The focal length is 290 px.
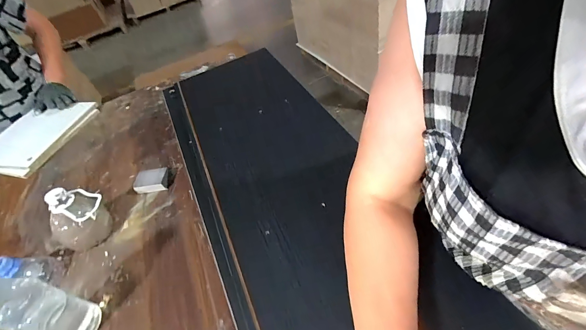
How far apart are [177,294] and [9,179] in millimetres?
628

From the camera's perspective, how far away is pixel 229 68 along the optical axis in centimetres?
81.0

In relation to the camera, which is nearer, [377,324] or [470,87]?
[470,87]

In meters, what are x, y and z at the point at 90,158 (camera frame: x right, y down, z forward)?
(-0.526, -0.016, 0.747)

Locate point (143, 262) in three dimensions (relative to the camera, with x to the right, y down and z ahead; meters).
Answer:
(-0.273, 0.177, 0.525)

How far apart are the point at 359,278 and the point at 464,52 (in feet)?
0.75

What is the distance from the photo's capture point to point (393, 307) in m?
0.28

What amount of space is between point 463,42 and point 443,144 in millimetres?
86

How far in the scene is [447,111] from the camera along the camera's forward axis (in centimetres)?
21.5

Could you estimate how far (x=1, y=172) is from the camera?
0.76 metres

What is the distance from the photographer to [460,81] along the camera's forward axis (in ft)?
0.64

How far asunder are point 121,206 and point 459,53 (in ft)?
2.16

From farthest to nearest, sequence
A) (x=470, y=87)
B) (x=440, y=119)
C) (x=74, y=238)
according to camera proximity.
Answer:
(x=74, y=238) > (x=440, y=119) > (x=470, y=87)

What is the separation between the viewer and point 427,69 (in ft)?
0.67

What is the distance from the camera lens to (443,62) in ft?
0.64

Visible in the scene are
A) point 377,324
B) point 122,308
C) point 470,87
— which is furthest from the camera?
point 122,308

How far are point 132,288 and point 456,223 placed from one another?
512 millimetres

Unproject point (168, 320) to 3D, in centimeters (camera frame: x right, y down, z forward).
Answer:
(-19.4, 24.1, 44.9)

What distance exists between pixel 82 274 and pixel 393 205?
0.56 m

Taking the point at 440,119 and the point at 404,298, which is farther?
the point at 404,298

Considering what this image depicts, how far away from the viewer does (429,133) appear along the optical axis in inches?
9.46

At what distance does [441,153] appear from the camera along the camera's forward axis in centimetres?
25.1

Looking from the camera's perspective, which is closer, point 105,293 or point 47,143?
point 105,293
